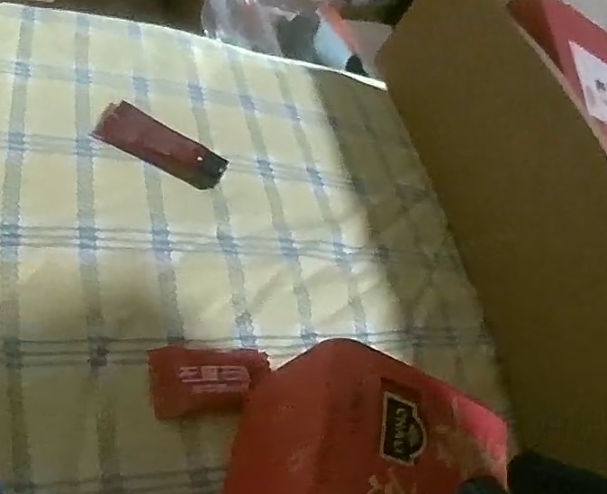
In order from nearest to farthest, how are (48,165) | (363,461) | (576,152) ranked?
1. (363,461)
2. (48,165)
3. (576,152)

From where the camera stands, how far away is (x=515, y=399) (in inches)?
10.69

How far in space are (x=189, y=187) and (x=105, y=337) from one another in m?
0.083

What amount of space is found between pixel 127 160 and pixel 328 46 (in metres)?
0.532

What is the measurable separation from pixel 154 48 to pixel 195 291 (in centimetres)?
14.9

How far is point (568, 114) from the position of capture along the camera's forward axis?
258 millimetres

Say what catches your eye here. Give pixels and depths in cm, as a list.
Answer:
- small red sachet (203, 379): 18.2 cm
- dark red tube (162, 145): 23.2 cm

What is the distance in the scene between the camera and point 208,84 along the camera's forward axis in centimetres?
28.2

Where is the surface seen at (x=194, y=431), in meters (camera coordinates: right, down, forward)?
(-0.035, 0.061, 0.174)

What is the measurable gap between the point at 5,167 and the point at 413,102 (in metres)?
0.268

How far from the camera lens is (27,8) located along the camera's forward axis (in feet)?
0.813

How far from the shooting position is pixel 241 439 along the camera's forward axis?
155 mm

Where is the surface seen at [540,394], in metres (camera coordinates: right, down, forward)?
(0.123, 0.070, 0.258)

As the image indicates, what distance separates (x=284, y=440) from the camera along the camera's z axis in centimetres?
13.5

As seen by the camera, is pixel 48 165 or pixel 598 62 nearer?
pixel 48 165

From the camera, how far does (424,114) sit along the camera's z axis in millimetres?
359

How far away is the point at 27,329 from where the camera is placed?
16.2 centimetres

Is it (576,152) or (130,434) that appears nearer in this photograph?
(130,434)
